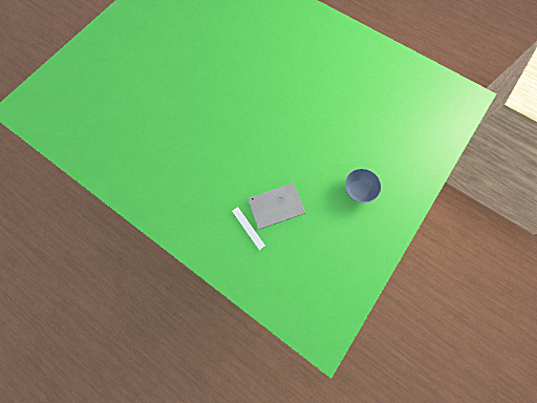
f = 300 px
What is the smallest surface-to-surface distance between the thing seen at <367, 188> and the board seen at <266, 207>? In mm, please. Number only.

127

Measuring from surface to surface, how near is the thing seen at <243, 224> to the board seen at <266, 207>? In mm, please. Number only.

10

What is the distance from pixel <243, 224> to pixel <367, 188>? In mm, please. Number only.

374

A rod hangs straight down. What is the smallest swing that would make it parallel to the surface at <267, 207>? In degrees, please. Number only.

90

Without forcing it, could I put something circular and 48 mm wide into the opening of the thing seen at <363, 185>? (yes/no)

yes

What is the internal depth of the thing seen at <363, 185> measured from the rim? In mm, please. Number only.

35

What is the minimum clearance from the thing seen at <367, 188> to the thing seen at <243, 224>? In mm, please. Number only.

271

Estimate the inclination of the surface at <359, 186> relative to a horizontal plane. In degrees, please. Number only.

2

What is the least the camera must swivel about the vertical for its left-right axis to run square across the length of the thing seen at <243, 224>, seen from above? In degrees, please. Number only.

35

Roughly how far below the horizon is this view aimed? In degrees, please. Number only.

73

